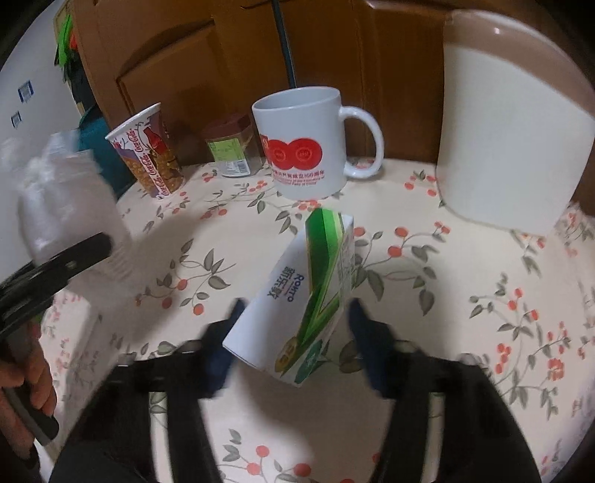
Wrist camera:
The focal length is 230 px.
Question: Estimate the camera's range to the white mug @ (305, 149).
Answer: About 177 mm.

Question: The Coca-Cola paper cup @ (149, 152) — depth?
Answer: About 228 mm.

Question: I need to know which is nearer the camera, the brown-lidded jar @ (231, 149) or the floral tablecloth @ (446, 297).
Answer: The floral tablecloth.

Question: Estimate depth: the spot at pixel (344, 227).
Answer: About 101 mm.

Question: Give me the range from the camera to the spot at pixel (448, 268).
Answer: About 144 mm.

